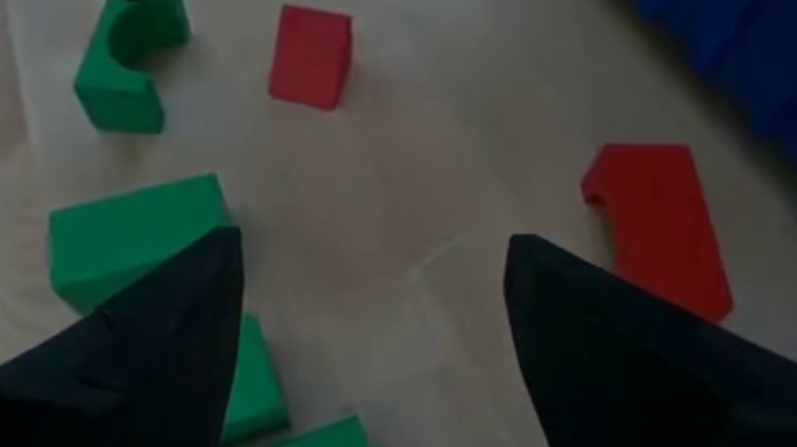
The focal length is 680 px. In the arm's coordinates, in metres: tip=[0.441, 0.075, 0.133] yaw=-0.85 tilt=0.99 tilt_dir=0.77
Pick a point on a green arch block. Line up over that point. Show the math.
Green arch block: at (141, 27)
Going straight down, the gripper lands at: (375, 444)
Gap right in the picture ≈ -0.093 m
Gap up in the picture ≈ 0.168 m
Picture right, in the arm's axes = (cos(yaw), sin(yaw)) = (cos(-0.85), sin(-0.85)) = (0.660, -0.751)
Picture up, in the arm's axes = (-sin(yaw), cos(yaw)) = (0.751, 0.660)
Move = gap right × picture right + gap up × picture up = -0.093 × (0.660, -0.751) + 0.168 × (0.751, 0.660) = (0.065, 0.181) m
Goal = tip + move = (0.441, 0.075) + (0.065, 0.181) = (0.506, 0.256) m
Length of the move = √(0.065² + 0.181²) = 0.192 m
Lined up already (within 0.02 m)? 0.192 ≥ 0.02, so no
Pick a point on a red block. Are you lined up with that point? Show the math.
Red block: at (642, 183)
Going straight down, the gripper lands at: (375, 444)
Gap right in the picture ≈ 0.096 m
Gap up in the picture ≈ 0.076 m
Picture right, in the arm's axes = (cos(yaw), sin(yaw)) = (cos(-0.85), sin(-0.85)) = (0.660, -0.751)
Picture up, in the arm's axes = (-sin(yaw), cos(yaw)) = (0.751, 0.660)
Move = gap right × picture right + gap up × picture up = 0.096 × (0.660, -0.751) + 0.076 × (0.751, 0.660) = (0.120, -0.022) m
Goal = tip + move = (0.441, 0.075) + (0.120, -0.022) = (0.561, 0.053) m
Length of the move = √(0.120² + (-0.022)²) = 0.122 m
Lined up (within 0.02 m)? 0.122 ≥ 0.02, so no
